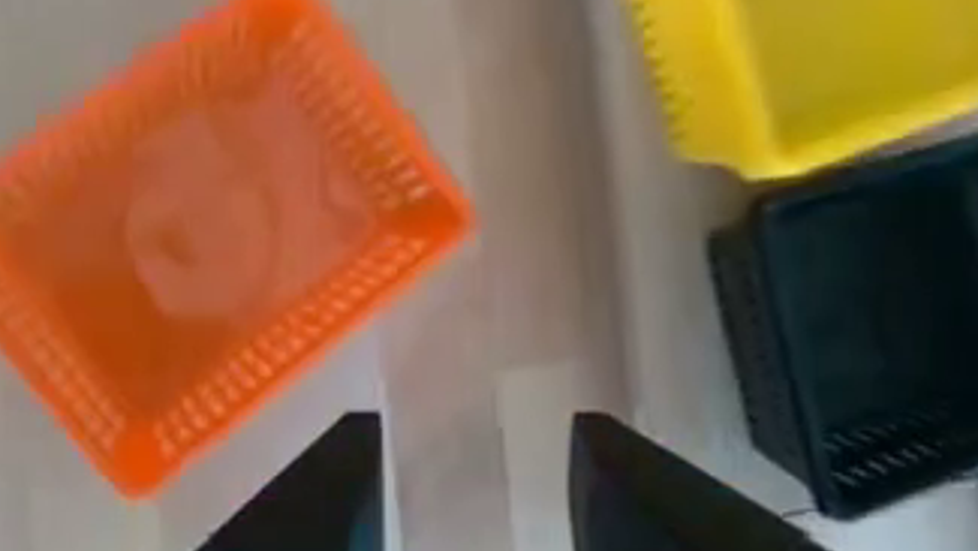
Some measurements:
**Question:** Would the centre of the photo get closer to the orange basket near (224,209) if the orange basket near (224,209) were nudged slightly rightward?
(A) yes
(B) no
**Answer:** A

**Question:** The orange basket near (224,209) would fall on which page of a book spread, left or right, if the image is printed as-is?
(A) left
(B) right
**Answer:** A

